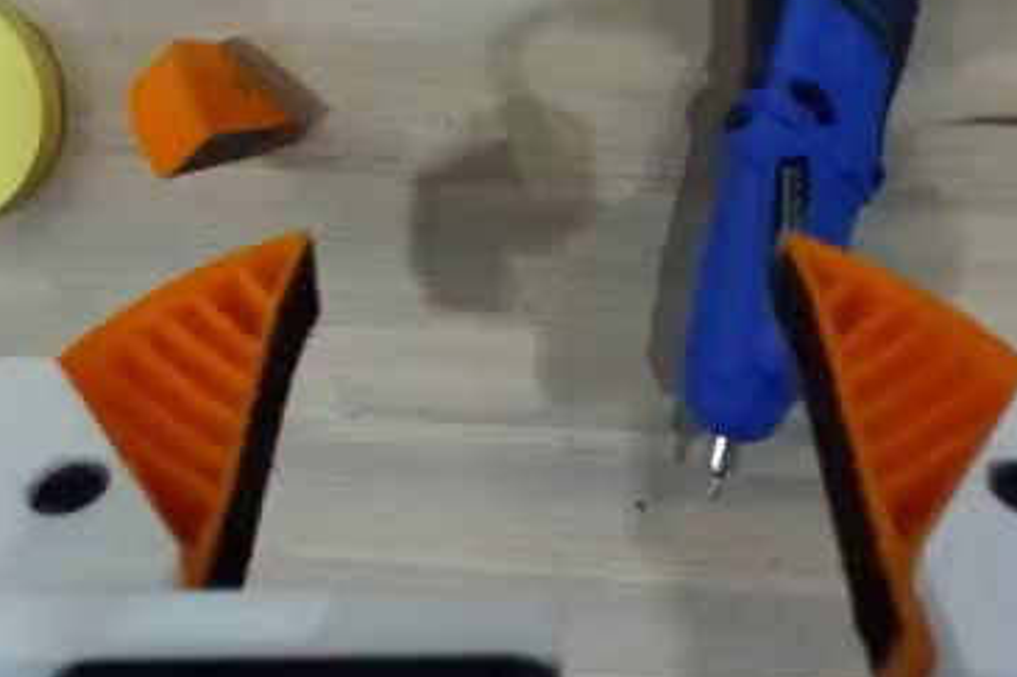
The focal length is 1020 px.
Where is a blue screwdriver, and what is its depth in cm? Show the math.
Location: (831, 15)
Edges: (719, 142), (880, 176)
Size in pixels = sqrt((880 - 719)^2 + (176 - 142)^2) = 165 px
Physical size: about 5.3 cm
Depth = focal length * physical size / size in pixels = 1020 * 5.3 / 165 = 32.8 cm
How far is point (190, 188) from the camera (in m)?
0.37
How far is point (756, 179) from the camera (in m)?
0.33
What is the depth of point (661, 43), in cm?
35.9
